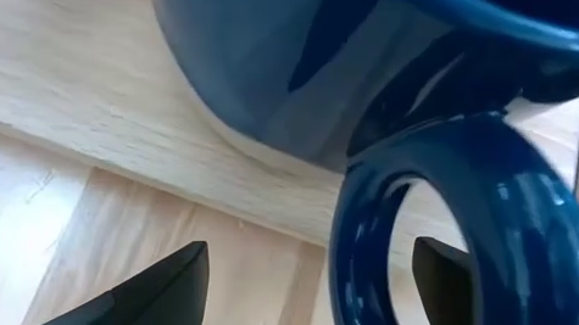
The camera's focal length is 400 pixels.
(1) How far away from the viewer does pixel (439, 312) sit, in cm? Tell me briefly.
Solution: 9.2 centimetres, roughly.
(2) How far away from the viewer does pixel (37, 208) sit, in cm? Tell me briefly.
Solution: 14.2 centimetres, roughly.
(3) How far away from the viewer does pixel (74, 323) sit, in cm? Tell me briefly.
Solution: 5.9 centimetres, roughly.
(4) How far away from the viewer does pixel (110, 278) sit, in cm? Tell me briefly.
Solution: 14.3 centimetres, roughly.
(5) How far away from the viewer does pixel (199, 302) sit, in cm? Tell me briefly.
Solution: 9.3 centimetres, roughly.
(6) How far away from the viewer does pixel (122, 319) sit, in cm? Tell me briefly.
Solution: 6.1 centimetres, roughly.
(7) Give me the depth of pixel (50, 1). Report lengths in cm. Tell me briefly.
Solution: 11.8 centimetres or so.
